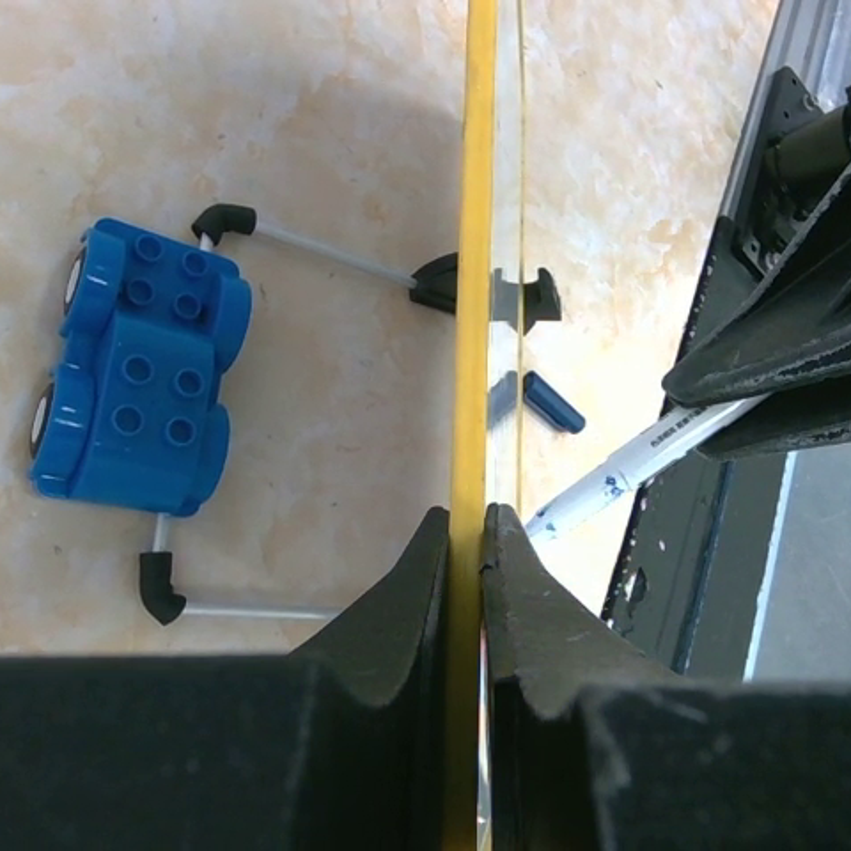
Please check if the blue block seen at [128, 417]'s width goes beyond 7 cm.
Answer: No.
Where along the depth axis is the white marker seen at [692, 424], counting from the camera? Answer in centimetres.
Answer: About 17.3 cm from the camera.
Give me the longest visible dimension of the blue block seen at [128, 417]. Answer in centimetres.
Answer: About 9.1 cm.
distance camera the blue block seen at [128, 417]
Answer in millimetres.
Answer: Around 235 mm.
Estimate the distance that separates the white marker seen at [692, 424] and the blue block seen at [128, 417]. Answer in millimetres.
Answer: The distance is about 167 mm.
